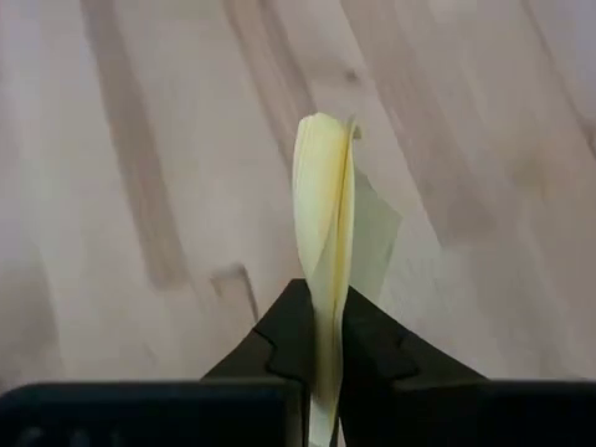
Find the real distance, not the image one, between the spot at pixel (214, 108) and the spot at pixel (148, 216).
About 0.061m, straight-line.
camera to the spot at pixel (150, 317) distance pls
It's about 0.172m away.
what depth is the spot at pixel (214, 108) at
About 0.196m from the camera.
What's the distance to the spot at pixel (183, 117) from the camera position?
Its depth is about 0.194m.
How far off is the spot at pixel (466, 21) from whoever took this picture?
Looks like 0.209m.
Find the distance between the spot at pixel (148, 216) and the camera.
Roughly 0.183m.
